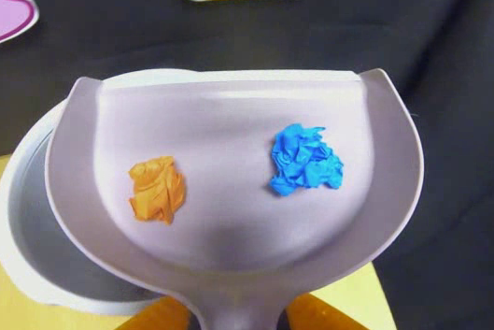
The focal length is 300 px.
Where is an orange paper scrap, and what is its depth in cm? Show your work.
Pixel: (157, 201)
Edges: (134, 191), (184, 189)
Size in the image = sqrt((184 - 134)**2 + (191 - 189)**2) = 50 px
Real size ~ 3.0 cm
Depth = focal length * real size / size in the image = 300 * 3.0 / 50 = 18.0 cm
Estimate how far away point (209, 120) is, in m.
0.180
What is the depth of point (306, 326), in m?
0.094
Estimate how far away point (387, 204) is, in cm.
14.1
